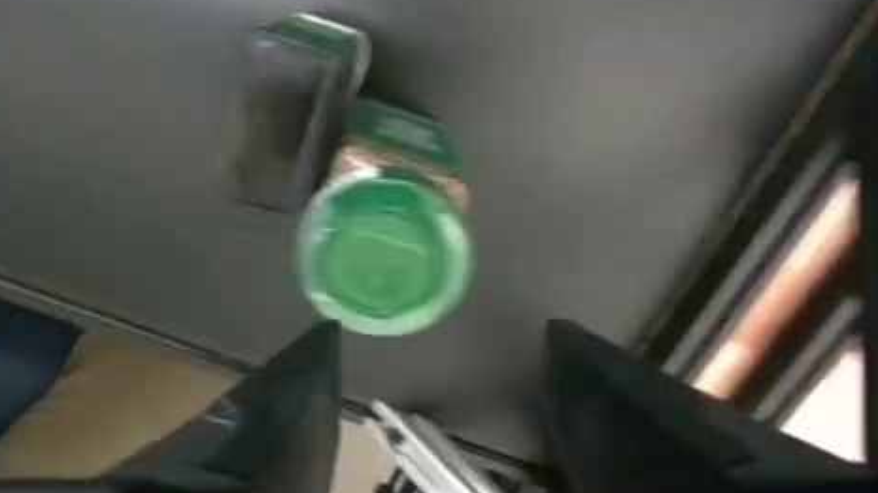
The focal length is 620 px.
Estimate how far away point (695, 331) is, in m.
0.266
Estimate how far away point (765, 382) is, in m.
0.270
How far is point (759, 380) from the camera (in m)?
0.273
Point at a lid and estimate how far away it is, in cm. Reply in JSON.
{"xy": [384, 242], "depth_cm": 15.2}
